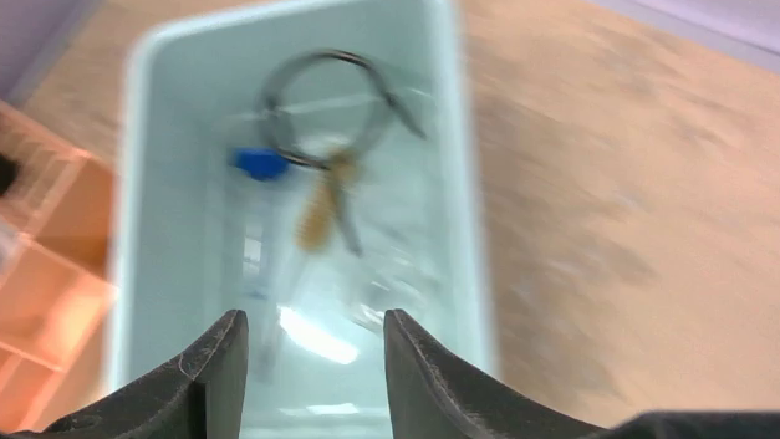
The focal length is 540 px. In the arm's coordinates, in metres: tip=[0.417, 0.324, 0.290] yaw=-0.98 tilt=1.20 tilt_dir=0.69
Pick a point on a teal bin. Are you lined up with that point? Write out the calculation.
Teal bin: at (210, 258)
Where the gripper would land if lowered straight down: (408, 387)
Gap right in the picture ≈ -0.146 m
Gap up in the picture ≈ 0.099 m
Picture right, in the arm's axes = (cos(yaw), sin(yaw)) = (cos(-0.98), sin(-0.98)) = (0.557, -0.830)
Picture up, in the arm's axes = (-sin(yaw), cos(yaw)) = (0.830, 0.557)
Move = gap right × picture right + gap up × picture up = -0.146 × (0.557, -0.830) + 0.099 × (0.830, 0.557) = (0.001, 0.176) m
Goal = tip + move = (0.417, 0.324) + (0.001, 0.176) = (0.418, 0.500) m
Distance to move = √(0.001² + 0.176²) = 0.176 m
Lined up (within 0.02 m)? 0.176 ≥ 0.02, so no
